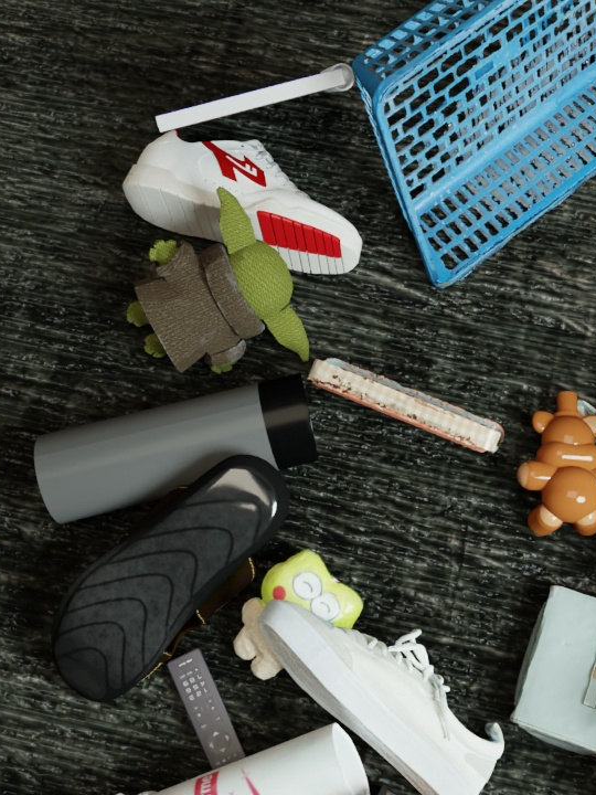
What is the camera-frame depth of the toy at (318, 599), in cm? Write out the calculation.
Edge pixels: (236, 654), (345, 584)
True size across the line of sight: about 11.5 cm
Size in pixels = sqrt((345 - 236)^2 + (654 - 584)^2) = 130 px
Focal length: about 1010 px
Depth = focal length * true size / size in pixels = 1010 * 11.5 / 130 = 89.3 cm
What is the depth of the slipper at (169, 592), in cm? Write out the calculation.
Edge pixels: (63, 679), (275, 467)
True size across the line of sight: about 26.3 cm
Size in pixels = sqrt((275 - 63)^2 + (679 - 467)^2) = 300 px
Depth = focal length * true size / size in pixels = 1010 * 26.3 / 300 = 88.5 cm
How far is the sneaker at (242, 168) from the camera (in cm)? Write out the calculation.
Edge pixels: (128, 171), (361, 247)
True size across the line of sight: about 23.9 cm
Size in pixels = sqrt((361 - 128)^2 + (247 - 171)^2) = 245 px
Depth = focal length * true size / size in pixels = 1010 * 23.9 / 245 = 98.5 cm
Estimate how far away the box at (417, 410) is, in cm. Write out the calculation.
Edge pixels: (311, 366), (499, 441)
True size across the line of sight: about 18.6 cm
Size in pixels = sqrt((499 - 311)^2 + (441 - 366)^2) = 202 px
Depth = focal length * true size / size in pixels = 1010 * 18.6 / 202 = 93.0 cm
